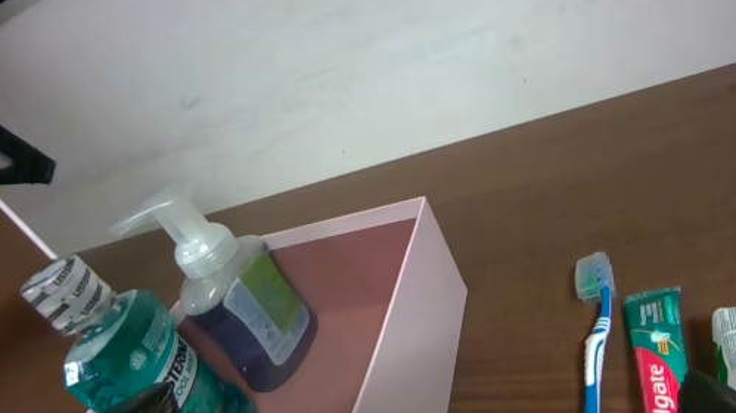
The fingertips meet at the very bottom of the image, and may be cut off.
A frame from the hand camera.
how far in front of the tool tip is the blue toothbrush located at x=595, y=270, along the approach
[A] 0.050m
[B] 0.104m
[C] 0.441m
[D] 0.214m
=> [D]
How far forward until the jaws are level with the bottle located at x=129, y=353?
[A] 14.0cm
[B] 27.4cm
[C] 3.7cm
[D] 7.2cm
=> [A]
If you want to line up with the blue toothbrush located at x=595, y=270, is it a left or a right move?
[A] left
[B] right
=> [B]
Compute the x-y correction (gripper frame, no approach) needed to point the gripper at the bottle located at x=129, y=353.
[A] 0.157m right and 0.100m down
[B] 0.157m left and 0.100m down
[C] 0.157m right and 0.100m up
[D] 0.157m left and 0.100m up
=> [B]
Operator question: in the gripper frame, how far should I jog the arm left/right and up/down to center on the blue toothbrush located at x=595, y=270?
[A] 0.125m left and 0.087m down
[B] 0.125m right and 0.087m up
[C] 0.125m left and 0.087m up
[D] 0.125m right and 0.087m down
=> [D]
